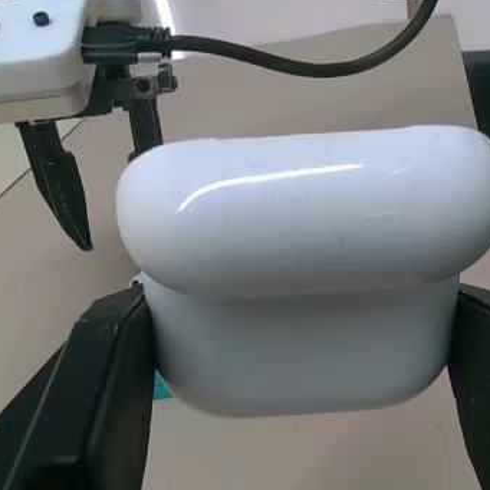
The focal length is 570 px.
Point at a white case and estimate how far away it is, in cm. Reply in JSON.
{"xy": [312, 263], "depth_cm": 7.1}
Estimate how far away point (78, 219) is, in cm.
28.9
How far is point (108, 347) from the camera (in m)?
0.074
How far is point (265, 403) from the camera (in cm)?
9.1
